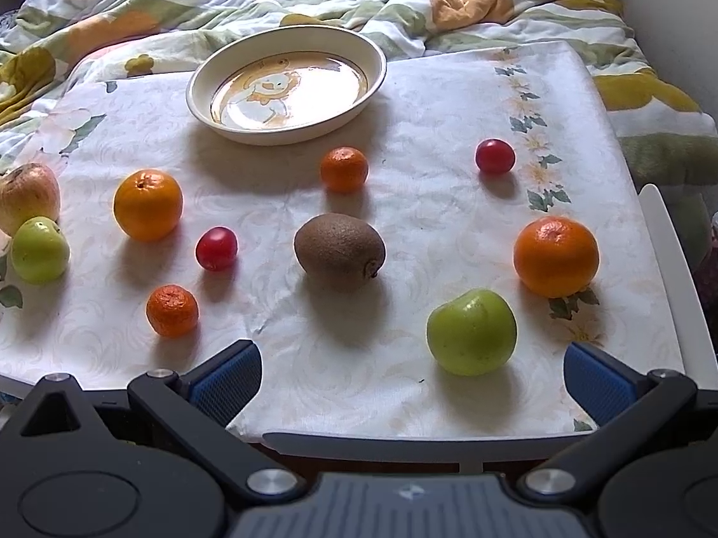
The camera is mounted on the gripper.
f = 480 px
Operator: To widen the gap between the kiwi and the red fruit near (x=217, y=247) by moving only the red fruit near (x=217, y=247), should it be shoved right or left in the image?
Robot: left
Operator: If the image were flipped top to bottom before planning, on which side, right or left, would the red fruit near (x=217, y=247) appear?
Robot: left
